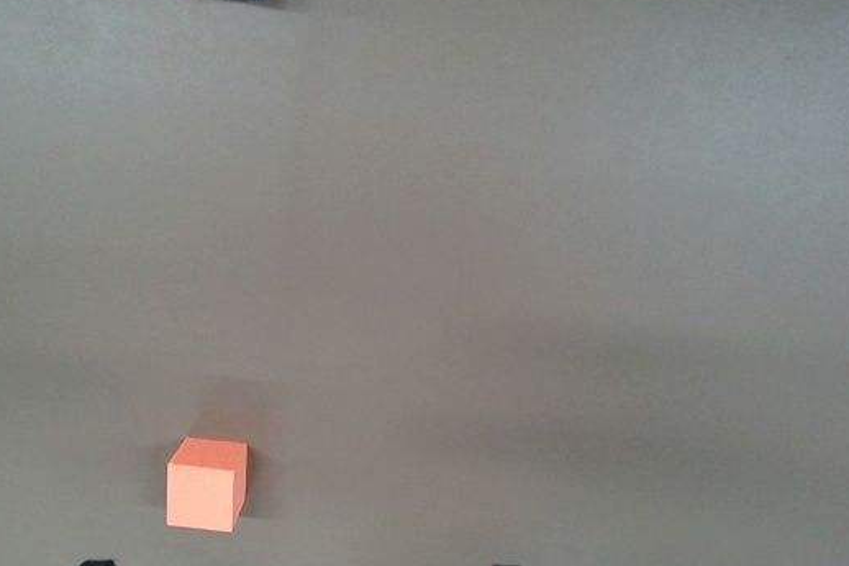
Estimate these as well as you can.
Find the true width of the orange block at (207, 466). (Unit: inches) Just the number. 2.7
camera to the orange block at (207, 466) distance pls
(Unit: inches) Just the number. 22.4
